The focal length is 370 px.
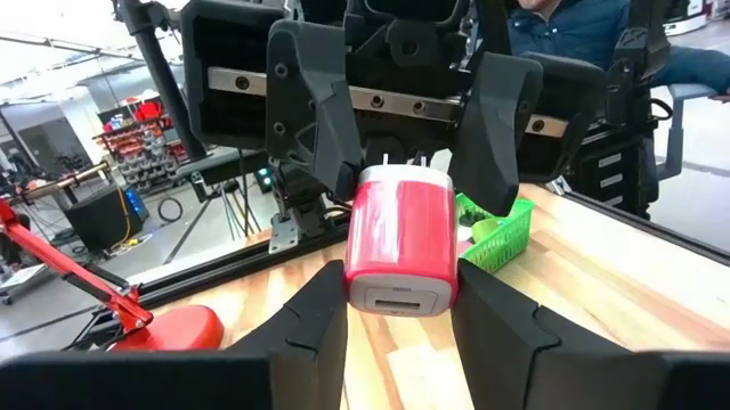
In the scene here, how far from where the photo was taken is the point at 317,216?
0.62 m

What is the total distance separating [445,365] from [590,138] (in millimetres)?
543

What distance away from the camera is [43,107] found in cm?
406.6

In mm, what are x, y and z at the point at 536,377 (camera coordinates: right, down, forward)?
(28, 28, 60)

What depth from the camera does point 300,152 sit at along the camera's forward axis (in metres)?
0.16

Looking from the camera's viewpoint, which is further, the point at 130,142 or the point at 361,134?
the point at 130,142

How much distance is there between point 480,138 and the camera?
0.449ft

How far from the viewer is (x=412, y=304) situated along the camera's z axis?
0.10 m

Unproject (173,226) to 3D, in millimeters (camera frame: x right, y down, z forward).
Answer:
(-2081, 190, 3932)

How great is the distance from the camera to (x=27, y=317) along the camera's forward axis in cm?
297.4

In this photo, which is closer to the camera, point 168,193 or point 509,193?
point 509,193

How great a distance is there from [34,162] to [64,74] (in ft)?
3.42

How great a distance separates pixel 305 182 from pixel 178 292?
0.884 ft

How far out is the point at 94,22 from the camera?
404.8 centimetres

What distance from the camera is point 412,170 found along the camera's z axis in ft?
0.33

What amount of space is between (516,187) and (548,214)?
447 millimetres

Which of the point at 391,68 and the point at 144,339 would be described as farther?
the point at 144,339

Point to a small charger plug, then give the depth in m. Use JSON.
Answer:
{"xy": [398, 246], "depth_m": 0.089}
